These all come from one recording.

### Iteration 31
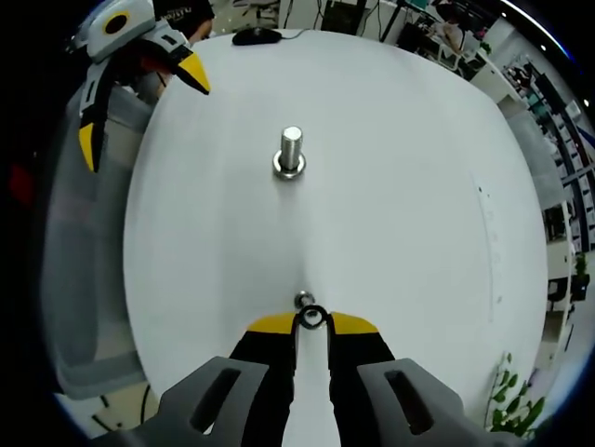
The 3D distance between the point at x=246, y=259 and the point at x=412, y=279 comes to 189 millimetres.
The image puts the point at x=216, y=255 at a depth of 189 millimetres.
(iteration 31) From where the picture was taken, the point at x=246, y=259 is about 192 millimetres away.

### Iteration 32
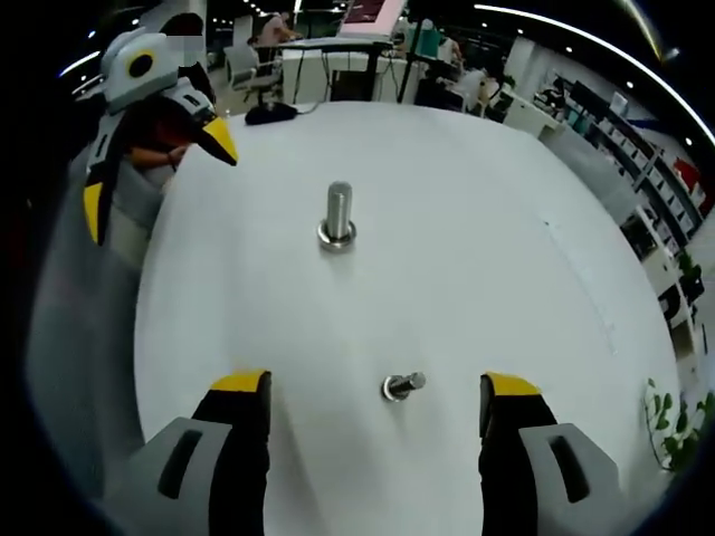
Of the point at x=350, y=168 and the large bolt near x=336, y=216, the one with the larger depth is the point at x=350, y=168.
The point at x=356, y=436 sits 139 millimetres from the camera.

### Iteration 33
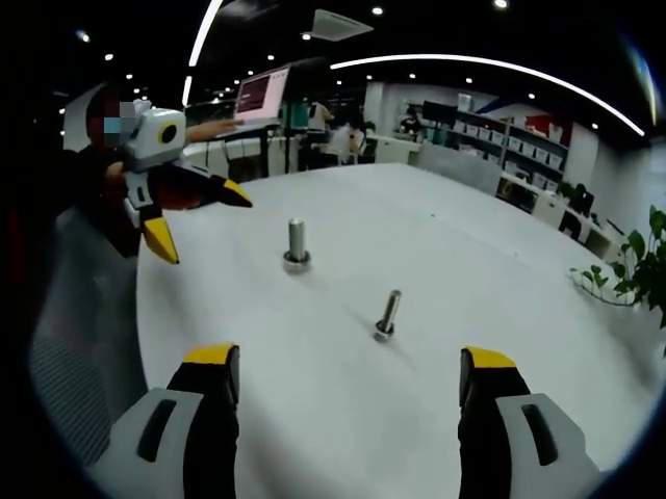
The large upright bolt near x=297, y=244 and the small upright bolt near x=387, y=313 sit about 133 millimetres from each other.
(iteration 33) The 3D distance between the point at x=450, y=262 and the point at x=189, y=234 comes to 458 millimetres.
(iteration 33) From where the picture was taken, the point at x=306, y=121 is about 1570 millimetres away.
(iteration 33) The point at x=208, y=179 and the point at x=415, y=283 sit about 297 millimetres from each other.
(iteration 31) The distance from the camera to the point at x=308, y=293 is 184 millimetres.
